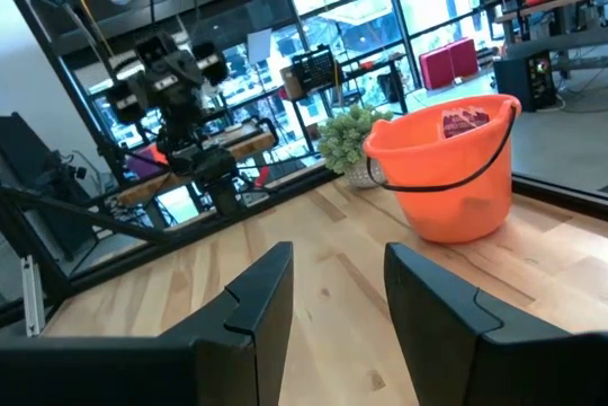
(1) How far is the orange bucket at column 446, row 173 from the end of the gripper fingers? Reply in plain English.
Solution: The fingertips are 27.1 centimetres from the orange bucket at column 446, row 173.
